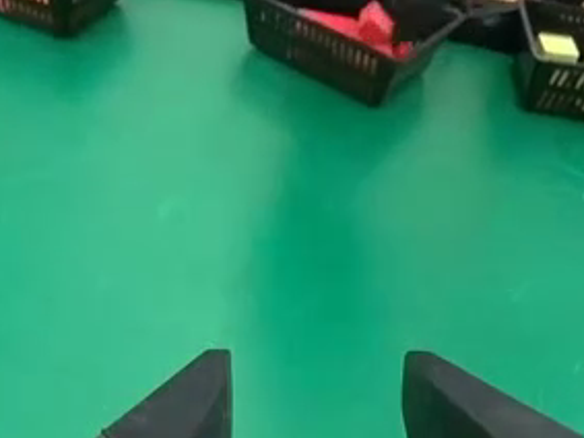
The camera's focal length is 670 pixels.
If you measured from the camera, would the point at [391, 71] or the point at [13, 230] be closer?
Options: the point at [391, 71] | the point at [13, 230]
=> the point at [13, 230]
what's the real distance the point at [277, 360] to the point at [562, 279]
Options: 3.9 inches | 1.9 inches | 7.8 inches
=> 7.8 inches
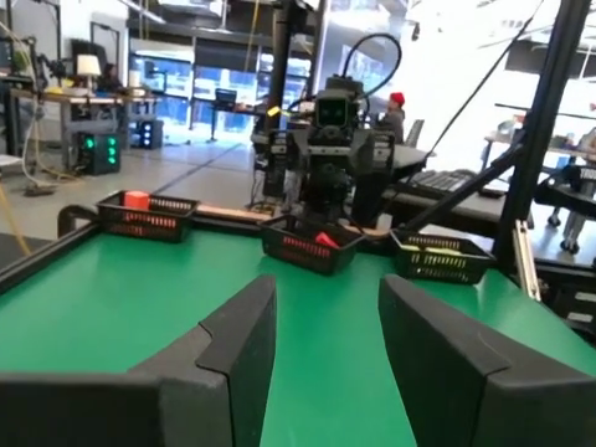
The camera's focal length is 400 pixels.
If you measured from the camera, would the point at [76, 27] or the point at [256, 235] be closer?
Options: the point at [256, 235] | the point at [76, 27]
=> the point at [256, 235]
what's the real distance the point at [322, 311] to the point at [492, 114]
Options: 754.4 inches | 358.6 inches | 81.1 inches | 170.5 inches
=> 170.5 inches
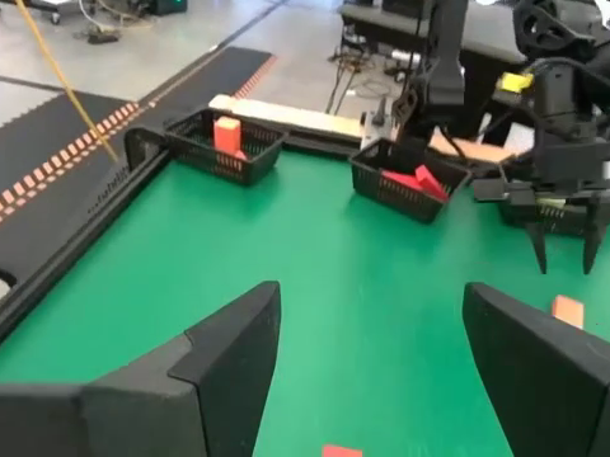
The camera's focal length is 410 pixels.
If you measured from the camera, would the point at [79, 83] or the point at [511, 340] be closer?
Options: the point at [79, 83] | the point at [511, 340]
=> the point at [511, 340]
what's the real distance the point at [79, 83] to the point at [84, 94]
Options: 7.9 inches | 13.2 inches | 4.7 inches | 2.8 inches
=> 7.9 inches
